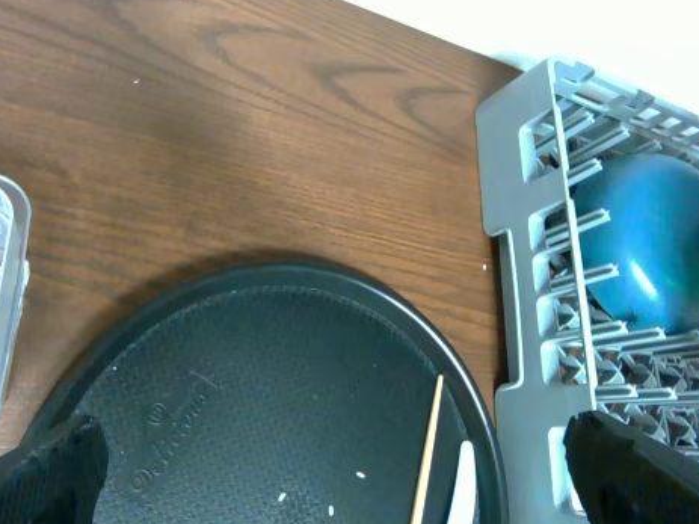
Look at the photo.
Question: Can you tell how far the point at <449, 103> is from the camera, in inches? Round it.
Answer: 21 in

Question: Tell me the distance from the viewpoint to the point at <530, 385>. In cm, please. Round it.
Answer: 42 cm

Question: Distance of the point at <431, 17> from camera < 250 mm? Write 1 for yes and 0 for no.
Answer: 0

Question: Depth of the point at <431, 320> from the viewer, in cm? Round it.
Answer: 45 cm

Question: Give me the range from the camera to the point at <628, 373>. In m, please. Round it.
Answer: 0.53 m

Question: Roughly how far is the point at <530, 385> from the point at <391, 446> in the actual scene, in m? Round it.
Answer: 0.13 m

